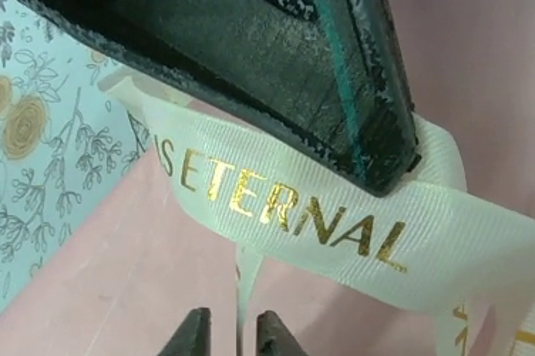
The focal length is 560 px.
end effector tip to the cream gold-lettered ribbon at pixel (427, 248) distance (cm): 6.0
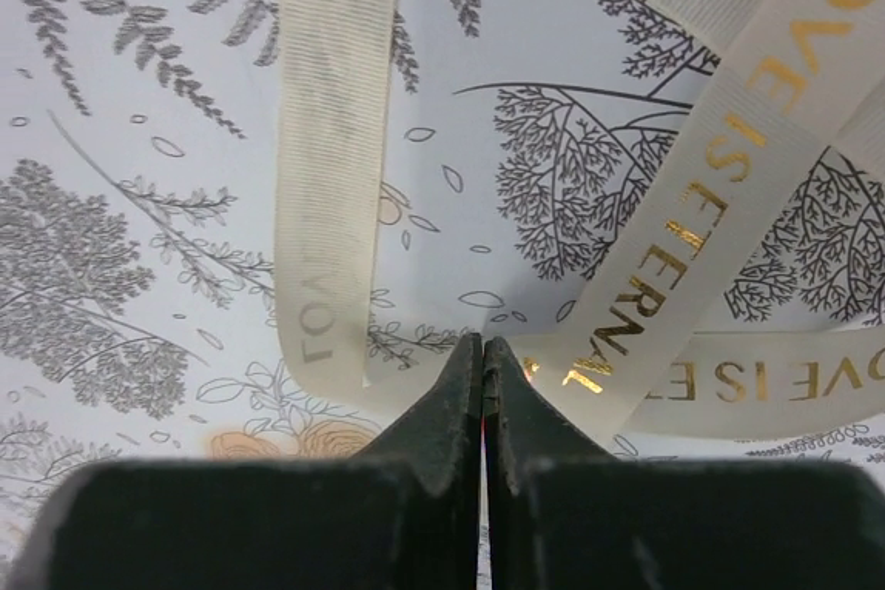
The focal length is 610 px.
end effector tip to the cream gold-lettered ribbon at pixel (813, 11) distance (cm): 9.8
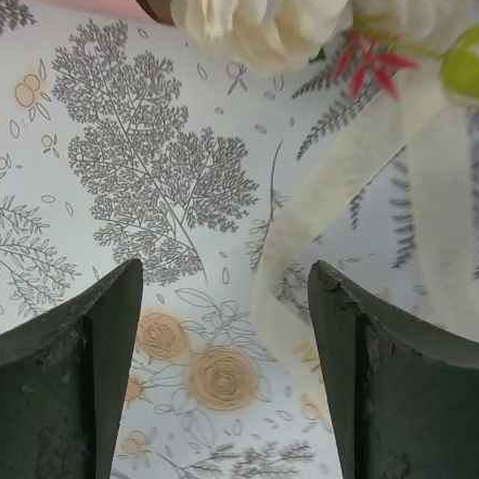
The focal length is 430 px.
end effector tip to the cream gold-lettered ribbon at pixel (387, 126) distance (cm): 10.5
